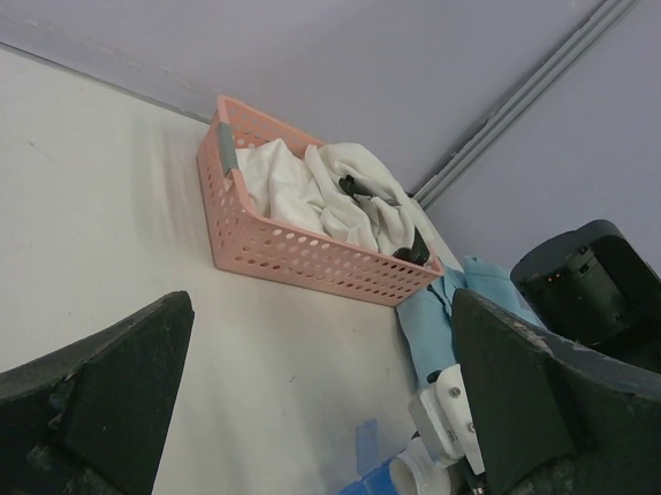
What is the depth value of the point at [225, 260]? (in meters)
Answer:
approx. 0.433 meters
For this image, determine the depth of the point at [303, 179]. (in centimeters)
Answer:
approx. 54.2 centimeters
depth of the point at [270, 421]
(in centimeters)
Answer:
approx. 35.9 centimeters
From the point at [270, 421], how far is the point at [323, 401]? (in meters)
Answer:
approx. 0.066 meters
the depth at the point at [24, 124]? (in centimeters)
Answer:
approx. 41.0 centimeters
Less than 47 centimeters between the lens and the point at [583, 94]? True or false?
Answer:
false
